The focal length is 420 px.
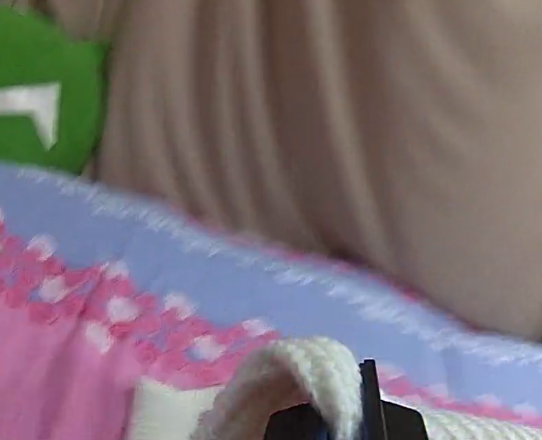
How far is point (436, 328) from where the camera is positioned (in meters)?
0.728

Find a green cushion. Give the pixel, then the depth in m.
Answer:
(8, 89), 0.569 m

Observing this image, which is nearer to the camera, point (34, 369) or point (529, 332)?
point (34, 369)

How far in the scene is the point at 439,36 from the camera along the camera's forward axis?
564 millimetres

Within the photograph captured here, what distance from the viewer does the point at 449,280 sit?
75.2cm

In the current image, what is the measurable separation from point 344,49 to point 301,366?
0.591 meters

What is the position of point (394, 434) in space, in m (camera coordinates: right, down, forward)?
(0.026, 0.048, 0.082)

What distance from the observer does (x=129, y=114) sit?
69.2cm

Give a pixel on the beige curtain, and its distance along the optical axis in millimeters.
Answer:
[381, 91], 616 millimeters

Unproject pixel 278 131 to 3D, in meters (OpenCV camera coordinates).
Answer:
(0.011, -0.147, 0.693)

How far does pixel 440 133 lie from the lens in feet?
2.070

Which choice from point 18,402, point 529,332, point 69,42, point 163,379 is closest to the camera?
point 18,402

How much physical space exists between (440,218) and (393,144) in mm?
164

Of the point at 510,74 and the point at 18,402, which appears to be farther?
the point at 510,74

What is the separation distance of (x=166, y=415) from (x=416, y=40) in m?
0.588

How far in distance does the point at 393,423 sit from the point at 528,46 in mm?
690

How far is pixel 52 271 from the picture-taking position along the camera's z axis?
456 millimetres

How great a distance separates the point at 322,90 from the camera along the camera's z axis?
630 mm

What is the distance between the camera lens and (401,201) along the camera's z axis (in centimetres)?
69.3
